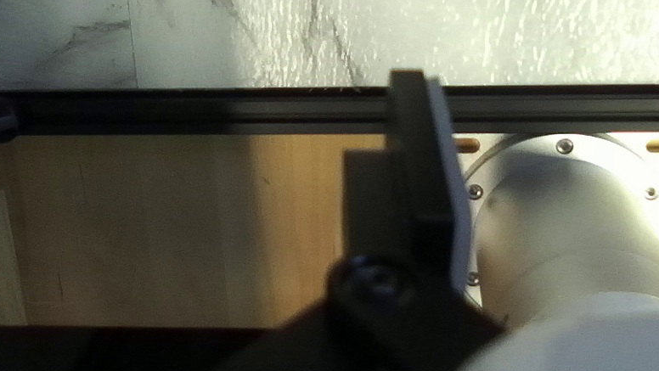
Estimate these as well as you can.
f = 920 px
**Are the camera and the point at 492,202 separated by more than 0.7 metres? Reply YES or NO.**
NO

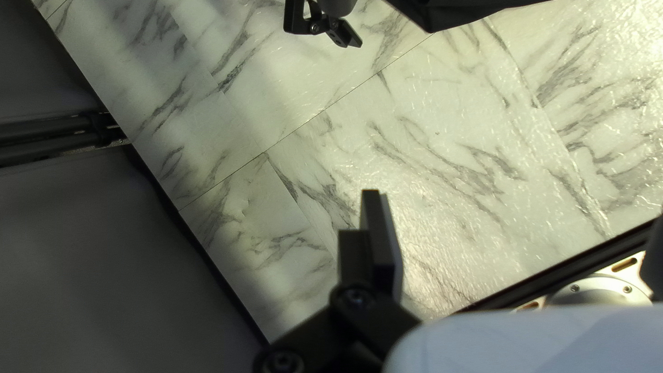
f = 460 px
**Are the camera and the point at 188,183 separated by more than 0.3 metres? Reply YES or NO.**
YES

